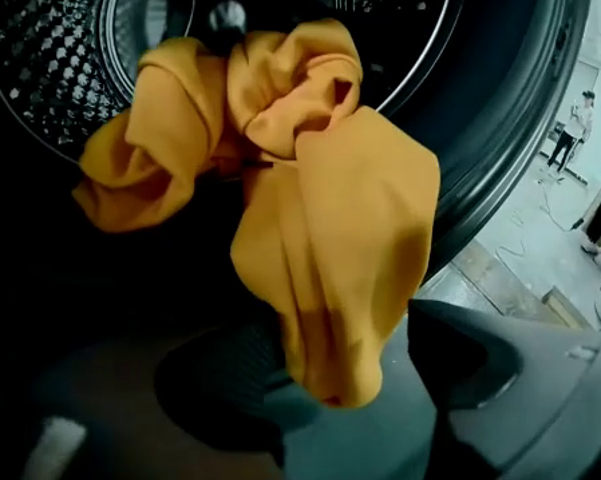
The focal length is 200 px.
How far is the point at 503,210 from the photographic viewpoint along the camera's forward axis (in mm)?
1028

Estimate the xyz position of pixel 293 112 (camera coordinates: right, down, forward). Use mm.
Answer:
(-6, -68, 97)

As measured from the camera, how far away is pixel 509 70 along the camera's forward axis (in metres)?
0.053

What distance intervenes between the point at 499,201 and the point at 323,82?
0.598ft

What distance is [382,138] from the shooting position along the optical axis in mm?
86

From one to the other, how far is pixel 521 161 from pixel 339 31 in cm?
18.1

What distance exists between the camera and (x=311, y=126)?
9.7cm

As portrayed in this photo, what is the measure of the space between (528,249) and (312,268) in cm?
155.1

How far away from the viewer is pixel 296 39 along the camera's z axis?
85 millimetres

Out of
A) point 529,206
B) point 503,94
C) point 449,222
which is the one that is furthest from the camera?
point 529,206

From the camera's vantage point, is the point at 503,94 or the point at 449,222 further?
the point at 449,222

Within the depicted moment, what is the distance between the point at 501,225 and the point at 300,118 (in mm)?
1551

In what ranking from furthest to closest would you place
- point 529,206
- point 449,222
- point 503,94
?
point 529,206
point 449,222
point 503,94

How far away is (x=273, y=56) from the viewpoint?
0.290 feet

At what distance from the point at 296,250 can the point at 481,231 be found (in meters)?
1.323

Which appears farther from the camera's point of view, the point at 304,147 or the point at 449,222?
the point at 449,222

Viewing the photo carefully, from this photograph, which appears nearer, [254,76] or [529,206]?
[254,76]

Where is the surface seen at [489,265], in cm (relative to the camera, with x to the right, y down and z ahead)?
(53.0, 9.6, 42.9)

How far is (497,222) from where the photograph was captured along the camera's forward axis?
3.111 feet

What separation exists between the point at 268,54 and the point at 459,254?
61.4 cm

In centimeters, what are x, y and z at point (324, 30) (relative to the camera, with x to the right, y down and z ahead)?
(0.8, -12.7, 8.4)

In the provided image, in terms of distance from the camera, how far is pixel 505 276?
1.315ft

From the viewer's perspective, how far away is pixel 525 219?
0.960 metres
